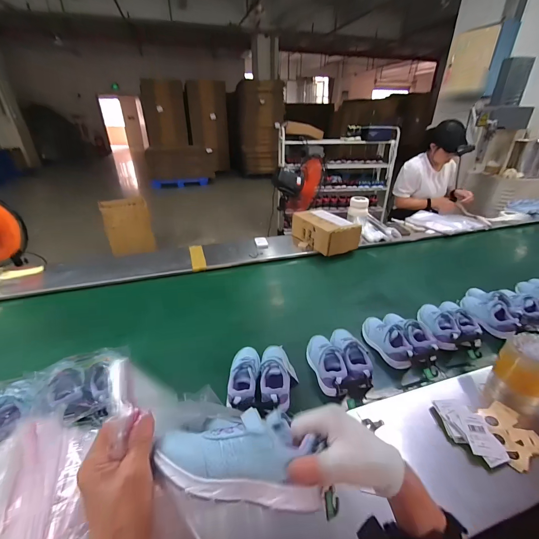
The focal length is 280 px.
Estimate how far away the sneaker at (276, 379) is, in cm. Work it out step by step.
Edge pixels: (280, 345), (278, 408)
Physical span across the view ≈ 15.5 cm
Span in the image = √((280 − 278)² + (408 − 345)²) = 63 px
Distance from the camera = focal length × physical span ÷ span in the image = 280 × 15.5 ÷ 63 = 68.9 cm
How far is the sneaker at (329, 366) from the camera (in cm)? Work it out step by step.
Edge pixels: (313, 336), (342, 395)
Physical span across the view ≈ 17.1 cm
Span in the image = √((342 − 313)² + (395 − 336)²) = 66 px
Distance from the camera = focal length × physical span ÷ span in the image = 280 × 17.1 ÷ 66 = 72.5 cm
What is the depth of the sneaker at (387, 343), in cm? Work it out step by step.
Edge pixels: (366, 318), (411, 364)
Physical span across the view ≈ 18.5 cm
Span in the image = √((411 − 366)² + (364 − 318)²) = 64 px
Distance from the camera = focal length × physical span ÷ span in the image = 280 × 18.5 ÷ 64 = 80.9 cm
